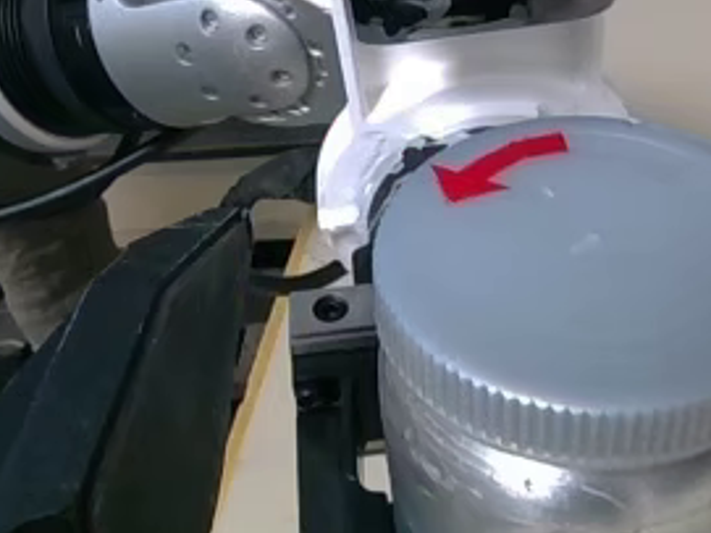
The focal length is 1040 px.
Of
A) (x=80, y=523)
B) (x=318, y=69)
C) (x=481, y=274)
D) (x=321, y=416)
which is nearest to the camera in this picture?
(x=80, y=523)

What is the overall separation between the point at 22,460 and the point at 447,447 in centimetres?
4.5

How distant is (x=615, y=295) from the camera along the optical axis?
10.9cm

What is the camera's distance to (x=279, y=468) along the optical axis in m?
0.32

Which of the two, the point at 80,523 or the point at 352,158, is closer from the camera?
the point at 80,523

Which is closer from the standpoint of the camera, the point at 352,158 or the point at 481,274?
the point at 481,274

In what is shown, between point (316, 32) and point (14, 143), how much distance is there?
3.95 inches

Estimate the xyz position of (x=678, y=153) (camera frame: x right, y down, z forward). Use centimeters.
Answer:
(4.0, -1.4, 12.6)

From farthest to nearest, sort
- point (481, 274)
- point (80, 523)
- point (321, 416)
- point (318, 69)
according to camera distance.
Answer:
point (318, 69)
point (321, 416)
point (481, 274)
point (80, 523)

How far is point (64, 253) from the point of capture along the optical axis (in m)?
0.93

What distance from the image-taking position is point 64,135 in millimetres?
278

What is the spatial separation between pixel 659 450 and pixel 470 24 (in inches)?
3.37

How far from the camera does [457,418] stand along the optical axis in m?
0.11

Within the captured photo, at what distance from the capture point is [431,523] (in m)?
0.12

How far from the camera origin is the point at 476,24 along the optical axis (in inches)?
6.42

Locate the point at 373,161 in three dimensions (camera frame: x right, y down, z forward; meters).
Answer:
(0.003, -0.019, 0.183)

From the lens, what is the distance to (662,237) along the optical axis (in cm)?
11.5

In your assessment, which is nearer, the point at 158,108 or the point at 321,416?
the point at 321,416

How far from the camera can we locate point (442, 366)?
10.4cm

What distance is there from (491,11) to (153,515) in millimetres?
97

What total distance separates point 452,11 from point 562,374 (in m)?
0.07

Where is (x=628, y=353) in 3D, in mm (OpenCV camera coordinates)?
(27, 9, 102)
